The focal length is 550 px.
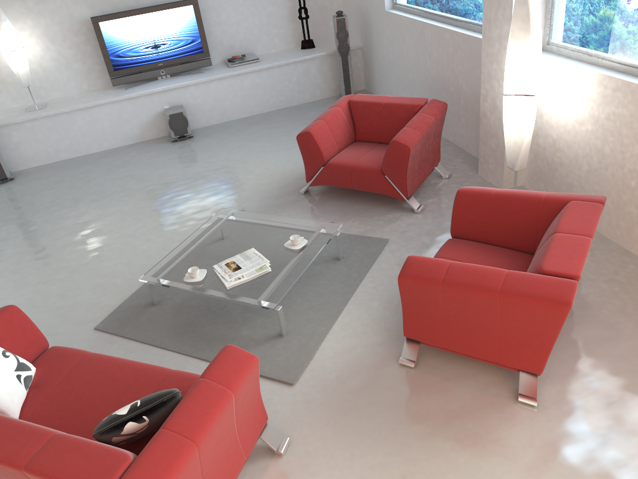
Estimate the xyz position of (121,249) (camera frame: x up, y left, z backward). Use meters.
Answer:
(-0.09, 1.81, -5.05)

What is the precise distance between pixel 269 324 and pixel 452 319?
1.34 m

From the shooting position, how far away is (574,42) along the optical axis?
4179 millimetres

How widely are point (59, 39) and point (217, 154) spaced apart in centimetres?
265

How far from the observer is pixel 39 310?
439 centimetres

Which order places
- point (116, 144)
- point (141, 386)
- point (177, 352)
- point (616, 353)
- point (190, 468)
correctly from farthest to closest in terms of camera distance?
1. point (116, 144)
2. point (177, 352)
3. point (616, 353)
4. point (141, 386)
5. point (190, 468)

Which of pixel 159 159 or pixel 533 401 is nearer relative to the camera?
pixel 533 401

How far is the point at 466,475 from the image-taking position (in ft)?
8.92

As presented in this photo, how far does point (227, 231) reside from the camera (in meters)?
4.48

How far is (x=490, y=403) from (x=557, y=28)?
2979 millimetres

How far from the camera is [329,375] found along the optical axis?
3403 mm

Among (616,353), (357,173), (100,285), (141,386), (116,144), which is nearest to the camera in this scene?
(141,386)

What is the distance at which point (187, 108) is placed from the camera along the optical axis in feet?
24.5

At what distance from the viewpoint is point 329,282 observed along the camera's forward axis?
4210 mm

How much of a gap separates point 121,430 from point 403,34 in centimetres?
557

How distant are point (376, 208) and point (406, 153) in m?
0.66

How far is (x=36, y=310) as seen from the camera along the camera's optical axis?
4.40 meters

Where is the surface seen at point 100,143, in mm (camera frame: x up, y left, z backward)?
(1264, 2886, -7302)

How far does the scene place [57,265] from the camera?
4958mm

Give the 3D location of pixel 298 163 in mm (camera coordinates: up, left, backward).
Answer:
(855, 234, -6187)

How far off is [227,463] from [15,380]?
1.28 m

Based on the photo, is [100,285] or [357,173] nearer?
[100,285]
